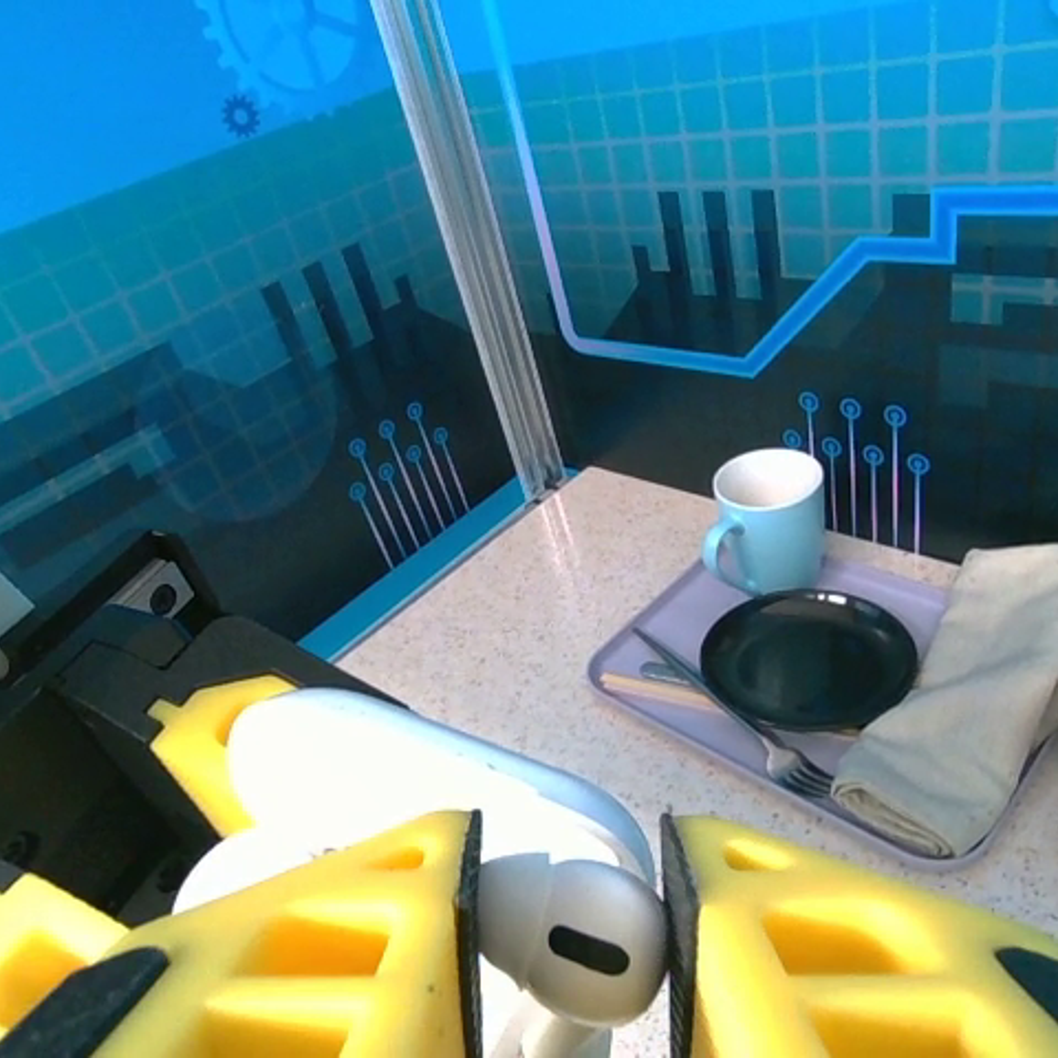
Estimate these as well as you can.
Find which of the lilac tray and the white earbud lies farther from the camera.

It's the lilac tray.

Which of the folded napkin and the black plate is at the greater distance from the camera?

Probably the black plate.

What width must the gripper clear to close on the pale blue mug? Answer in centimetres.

8.2 cm

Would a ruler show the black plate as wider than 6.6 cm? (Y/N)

Y.

